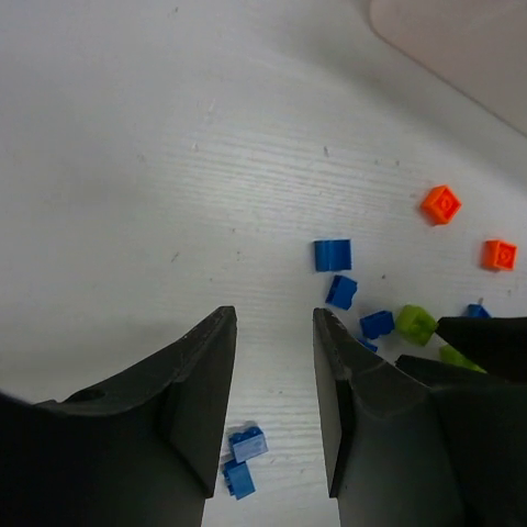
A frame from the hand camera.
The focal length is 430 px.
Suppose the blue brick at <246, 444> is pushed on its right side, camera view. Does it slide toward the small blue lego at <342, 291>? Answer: no
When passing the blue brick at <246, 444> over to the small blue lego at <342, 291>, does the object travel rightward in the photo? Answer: yes
